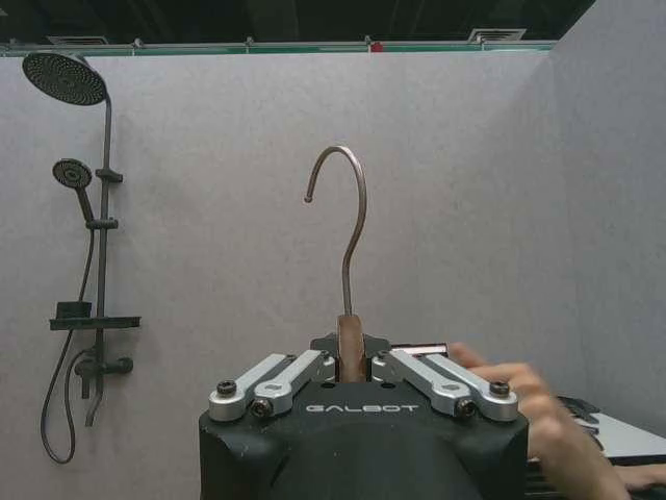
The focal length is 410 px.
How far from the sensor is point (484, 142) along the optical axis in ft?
5.406

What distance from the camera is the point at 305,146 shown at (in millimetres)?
1622

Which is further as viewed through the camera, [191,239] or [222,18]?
[222,18]

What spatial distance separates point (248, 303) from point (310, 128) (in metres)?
0.731

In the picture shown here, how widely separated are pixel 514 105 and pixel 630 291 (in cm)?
83.9

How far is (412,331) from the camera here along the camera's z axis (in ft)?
5.071

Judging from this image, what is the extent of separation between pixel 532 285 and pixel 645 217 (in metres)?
0.449

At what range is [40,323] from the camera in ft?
4.945

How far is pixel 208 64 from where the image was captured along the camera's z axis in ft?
5.333

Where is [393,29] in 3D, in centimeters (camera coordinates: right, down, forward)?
(65.6, -224.9, 410.4)

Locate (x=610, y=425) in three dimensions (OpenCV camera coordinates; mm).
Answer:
(866, 533, 1248)

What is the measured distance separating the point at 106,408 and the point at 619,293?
184.5 centimetres

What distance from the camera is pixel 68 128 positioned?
160.5 cm

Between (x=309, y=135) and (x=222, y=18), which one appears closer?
(x=309, y=135)

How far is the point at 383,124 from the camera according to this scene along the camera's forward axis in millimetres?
1643

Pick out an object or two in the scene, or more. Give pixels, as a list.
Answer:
- wooden hanger (351, 349)

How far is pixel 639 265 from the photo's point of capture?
1.277 metres
